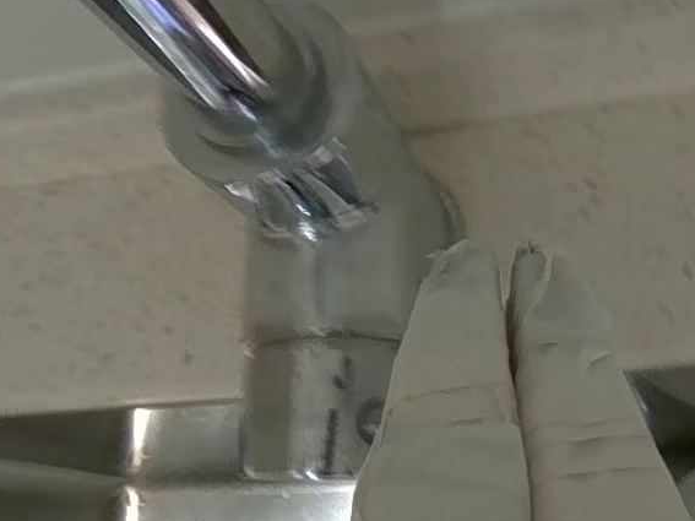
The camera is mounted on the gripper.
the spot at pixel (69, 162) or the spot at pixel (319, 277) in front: spot at pixel (319, 277)
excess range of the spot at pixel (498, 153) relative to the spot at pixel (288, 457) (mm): 74
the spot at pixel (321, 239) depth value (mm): 195
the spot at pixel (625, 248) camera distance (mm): 248
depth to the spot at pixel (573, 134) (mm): 263
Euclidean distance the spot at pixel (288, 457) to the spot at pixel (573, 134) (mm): 145
